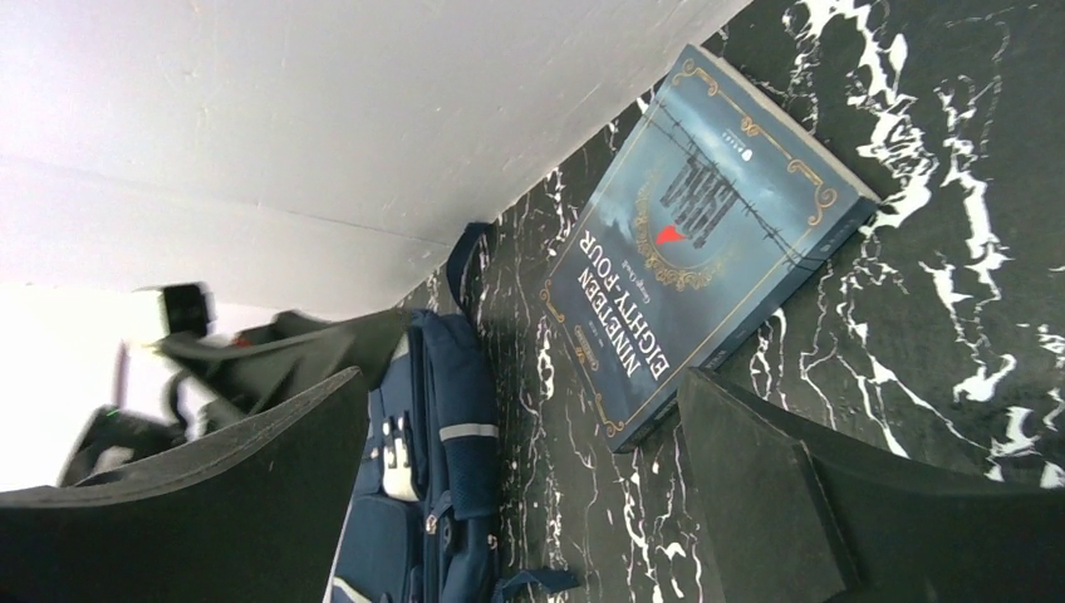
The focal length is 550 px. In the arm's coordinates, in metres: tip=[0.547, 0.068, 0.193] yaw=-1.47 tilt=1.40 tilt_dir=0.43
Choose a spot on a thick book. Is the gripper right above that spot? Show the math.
Thick book: pixel (726, 206)
Where the gripper would land: (871, 409)
Offset right in the image ≈ -0.041 m
Offset up in the image ≈ 0.111 m
Image right, in the arm's axes = (cos(yaw), sin(yaw)) = (cos(-1.47), sin(-1.47)) = (0.101, -0.995)
Image up, in the arm's axes = (-sin(yaw), cos(yaw)) = (0.995, 0.101)
Move = offset right × image right + offset up × image up = -0.041 × (0.101, -0.995) + 0.111 × (0.995, 0.101) = (0.106, 0.052) m
Goal = tip + move = (0.547, 0.068) + (0.106, 0.052) = (0.653, 0.120) m
Distance to move = √(0.106² + 0.052²) = 0.118 m
Lined up (within 0.02 m)? 0.118 ≥ 0.02, so no
